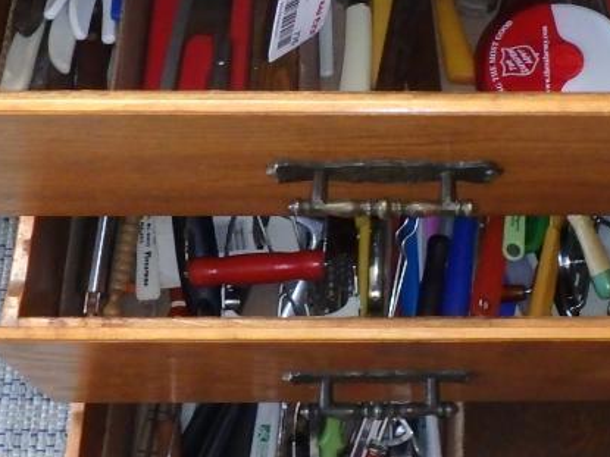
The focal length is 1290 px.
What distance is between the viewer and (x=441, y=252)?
941mm

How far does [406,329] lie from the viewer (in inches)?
29.9

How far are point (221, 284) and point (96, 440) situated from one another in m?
0.14

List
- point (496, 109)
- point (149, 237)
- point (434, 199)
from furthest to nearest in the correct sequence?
1. point (149, 237)
2. point (434, 199)
3. point (496, 109)

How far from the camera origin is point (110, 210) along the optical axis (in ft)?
2.75

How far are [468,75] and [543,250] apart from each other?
0.48ft

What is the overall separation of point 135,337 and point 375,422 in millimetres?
283

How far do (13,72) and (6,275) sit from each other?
0.47 m

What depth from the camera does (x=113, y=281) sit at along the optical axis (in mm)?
923

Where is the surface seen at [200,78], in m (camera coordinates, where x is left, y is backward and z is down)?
(0.07, -0.87, -0.10)

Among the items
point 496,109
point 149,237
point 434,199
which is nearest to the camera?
point 496,109

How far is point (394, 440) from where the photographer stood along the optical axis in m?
0.98

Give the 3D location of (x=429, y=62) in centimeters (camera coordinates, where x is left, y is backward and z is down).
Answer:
(-9, -92, -12)

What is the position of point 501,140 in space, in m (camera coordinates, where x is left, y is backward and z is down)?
(-0.11, -0.71, -0.05)

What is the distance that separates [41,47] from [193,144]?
0.16 m

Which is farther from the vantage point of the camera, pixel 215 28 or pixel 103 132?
pixel 215 28

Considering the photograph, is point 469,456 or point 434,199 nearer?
point 434,199

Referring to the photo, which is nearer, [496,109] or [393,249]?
[496,109]

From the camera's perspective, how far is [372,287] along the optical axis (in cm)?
93

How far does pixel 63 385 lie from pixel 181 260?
0.13 meters

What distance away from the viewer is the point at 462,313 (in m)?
0.92

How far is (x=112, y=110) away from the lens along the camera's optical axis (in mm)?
671

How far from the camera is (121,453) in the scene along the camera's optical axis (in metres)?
0.99
